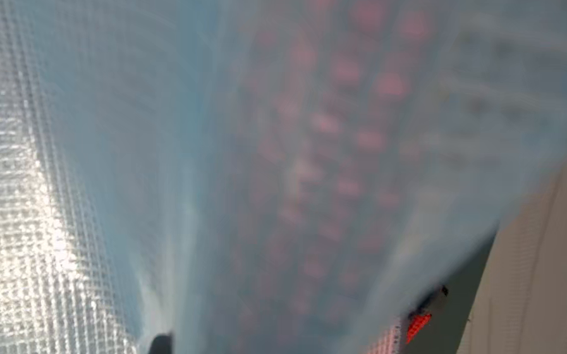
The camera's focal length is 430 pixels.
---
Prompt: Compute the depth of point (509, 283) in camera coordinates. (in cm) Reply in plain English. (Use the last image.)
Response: Looking through the camera, point (509, 283) is about 27.2 centimeters away.

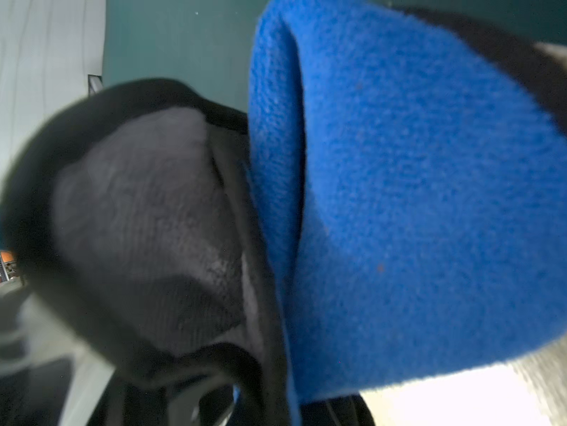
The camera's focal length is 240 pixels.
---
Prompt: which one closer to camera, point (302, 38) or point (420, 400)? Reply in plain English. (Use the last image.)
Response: For point (302, 38) versus point (420, 400), closer to the camera is point (302, 38).

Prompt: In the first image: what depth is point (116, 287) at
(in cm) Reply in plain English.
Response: The estimated depth of point (116, 287) from the camera is 11.5 centimeters.

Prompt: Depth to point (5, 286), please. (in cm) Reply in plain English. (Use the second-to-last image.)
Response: The image puts point (5, 286) at a depth of 9.9 centimeters.

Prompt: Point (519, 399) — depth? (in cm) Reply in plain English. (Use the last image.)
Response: From where the picture was taken, point (519, 399) is about 9.2 centimeters away.

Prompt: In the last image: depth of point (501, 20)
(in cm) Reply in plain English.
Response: Point (501, 20) has a depth from the camera of 7.8 centimeters.

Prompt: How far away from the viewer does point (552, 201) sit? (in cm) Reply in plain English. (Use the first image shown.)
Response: Point (552, 201) sits 25.6 centimeters from the camera.

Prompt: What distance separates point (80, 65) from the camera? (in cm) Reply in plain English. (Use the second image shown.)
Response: Point (80, 65) sits 33.1 centimeters from the camera.

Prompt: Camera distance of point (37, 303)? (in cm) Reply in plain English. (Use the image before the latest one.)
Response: Point (37, 303) has a depth from the camera of 10.5 centimeters.

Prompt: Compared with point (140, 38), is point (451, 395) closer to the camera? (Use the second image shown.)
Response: yep

